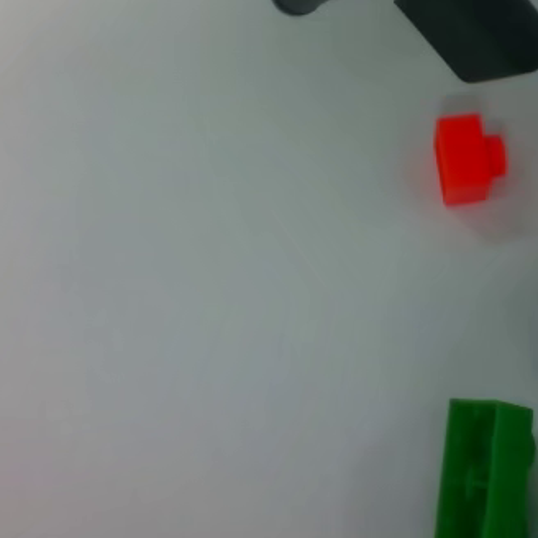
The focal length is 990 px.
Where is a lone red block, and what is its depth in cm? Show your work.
Pixel: (466, 158)
Endpoints: (466, 114), (477, 202)
Size in pixels = sqrt((477 - 466)**2 + (202 - 114)**2) = 89 px
Real size ~ 1.9 cm
Distance from the camera = focal length * real size / size in pixels = 990 * 1.9 / 89 = 21.1 cm
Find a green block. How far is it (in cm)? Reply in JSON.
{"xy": [483, 502], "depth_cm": 19.4}
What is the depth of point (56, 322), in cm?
21.4
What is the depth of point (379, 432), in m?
0.20
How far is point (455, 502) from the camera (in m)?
0.19
